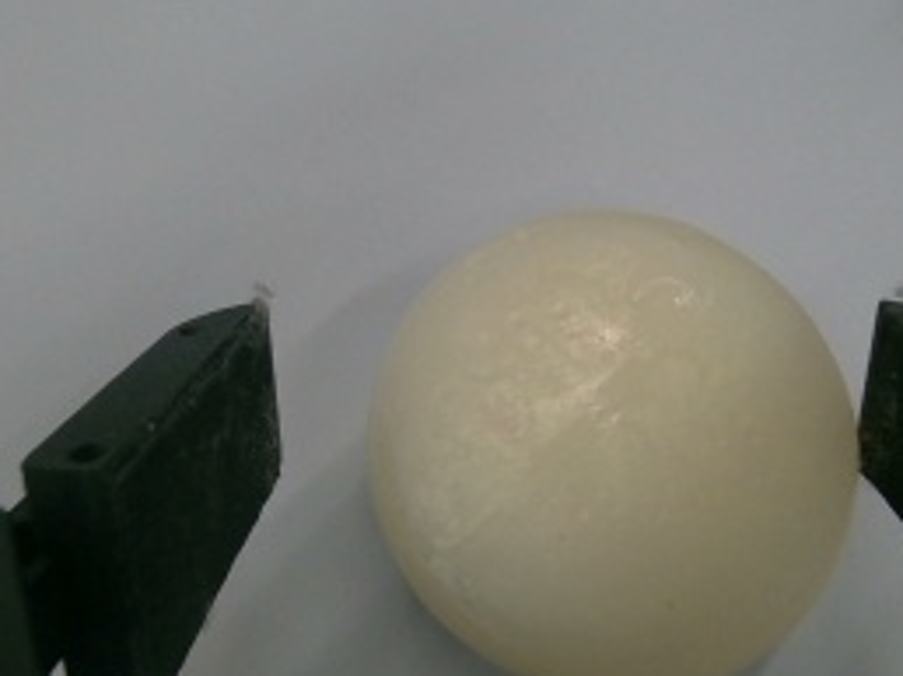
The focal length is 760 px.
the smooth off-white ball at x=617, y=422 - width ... 6 cm
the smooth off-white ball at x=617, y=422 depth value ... 9 cm
